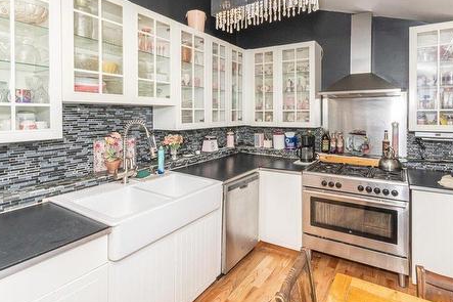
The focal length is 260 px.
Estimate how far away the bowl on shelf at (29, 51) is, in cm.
137.2
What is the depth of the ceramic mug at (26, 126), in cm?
136.7
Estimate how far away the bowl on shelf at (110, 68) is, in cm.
172.9
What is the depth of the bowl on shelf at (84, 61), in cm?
161.6
